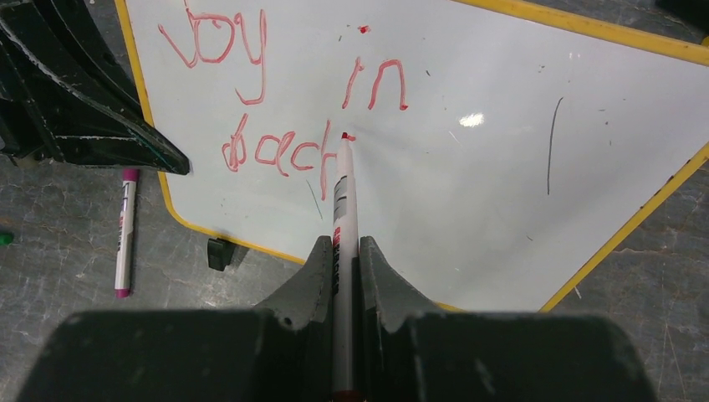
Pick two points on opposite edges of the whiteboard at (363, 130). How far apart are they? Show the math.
Real span ≈ 29.0 cm
Endpoints: (142, 74), (644, 202)
Span in pixels = √((644 - 142)² + (202 - 74)²) = 518 px
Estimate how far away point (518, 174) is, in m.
0.197
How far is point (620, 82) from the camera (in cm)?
15.6
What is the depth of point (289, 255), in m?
0.291
